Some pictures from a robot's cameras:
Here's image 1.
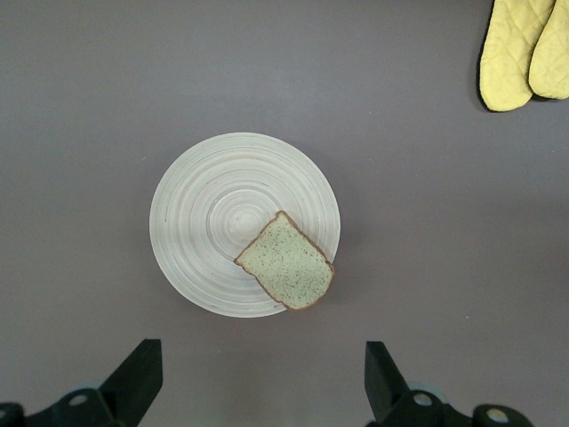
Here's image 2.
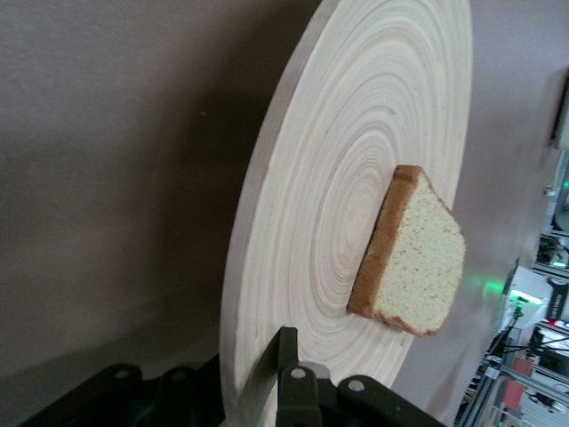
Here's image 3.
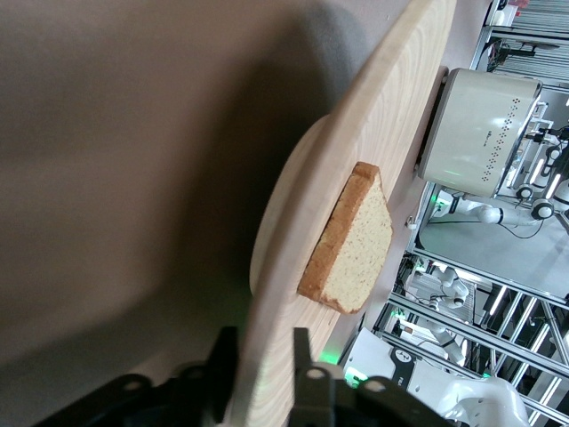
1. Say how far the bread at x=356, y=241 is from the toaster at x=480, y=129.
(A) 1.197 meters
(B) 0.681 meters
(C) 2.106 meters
(B)
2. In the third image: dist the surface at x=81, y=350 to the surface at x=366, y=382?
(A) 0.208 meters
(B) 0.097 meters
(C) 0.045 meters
(B)
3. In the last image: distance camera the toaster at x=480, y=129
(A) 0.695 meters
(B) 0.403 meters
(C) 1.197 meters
(A)
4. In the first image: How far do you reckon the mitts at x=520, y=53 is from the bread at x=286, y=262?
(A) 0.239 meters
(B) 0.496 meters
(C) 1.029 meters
(B)
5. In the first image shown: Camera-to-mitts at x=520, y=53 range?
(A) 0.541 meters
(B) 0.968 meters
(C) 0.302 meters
(A)
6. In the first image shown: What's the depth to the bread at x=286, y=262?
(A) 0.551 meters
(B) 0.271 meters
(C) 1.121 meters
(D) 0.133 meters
(A)
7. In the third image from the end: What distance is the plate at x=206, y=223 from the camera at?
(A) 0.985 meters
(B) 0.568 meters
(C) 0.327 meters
(B)
